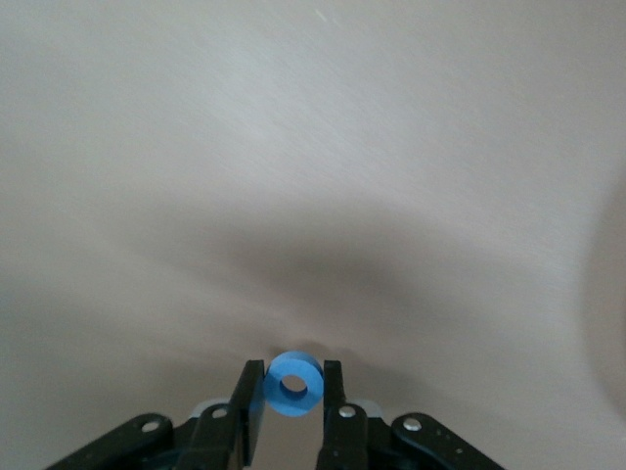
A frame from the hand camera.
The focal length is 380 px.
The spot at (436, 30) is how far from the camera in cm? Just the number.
16.3
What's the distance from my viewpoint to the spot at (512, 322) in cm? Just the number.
18.2
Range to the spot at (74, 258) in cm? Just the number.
18.2
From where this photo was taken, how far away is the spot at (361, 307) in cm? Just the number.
18.3
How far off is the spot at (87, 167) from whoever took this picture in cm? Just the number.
17.5
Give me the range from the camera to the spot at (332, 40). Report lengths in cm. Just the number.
16.5
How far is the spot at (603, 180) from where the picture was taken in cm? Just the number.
17.1
